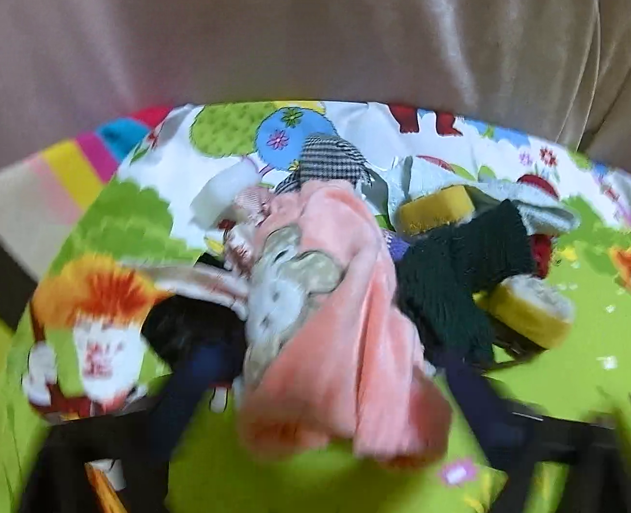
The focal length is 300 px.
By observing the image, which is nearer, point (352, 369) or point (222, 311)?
point (352, 369)

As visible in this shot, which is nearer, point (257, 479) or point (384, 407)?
point (384, 407)

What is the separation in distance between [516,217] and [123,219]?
0.333 m

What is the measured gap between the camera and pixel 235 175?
243 millimetres

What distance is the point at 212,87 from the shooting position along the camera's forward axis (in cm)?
30.1

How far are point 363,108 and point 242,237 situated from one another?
0.811 ft

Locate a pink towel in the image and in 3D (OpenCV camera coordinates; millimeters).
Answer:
(361, 314), at (18, 23, 116)

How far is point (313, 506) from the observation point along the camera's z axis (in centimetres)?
11.3

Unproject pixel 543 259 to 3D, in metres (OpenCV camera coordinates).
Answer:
(0.197, 0.001, 0.205)

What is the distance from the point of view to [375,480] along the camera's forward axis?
12.3 centimetres

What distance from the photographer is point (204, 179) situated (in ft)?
1.011

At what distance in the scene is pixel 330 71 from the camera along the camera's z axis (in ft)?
0.965

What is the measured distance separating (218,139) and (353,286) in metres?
0.287

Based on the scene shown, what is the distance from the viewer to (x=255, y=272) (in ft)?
0.474

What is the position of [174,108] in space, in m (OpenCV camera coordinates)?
(-0.178, -0.184, 0.312)

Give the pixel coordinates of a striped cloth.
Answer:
(3, 242)

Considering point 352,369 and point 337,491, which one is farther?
point 337,491

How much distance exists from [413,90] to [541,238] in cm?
23.3

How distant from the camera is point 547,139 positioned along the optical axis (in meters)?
0.362
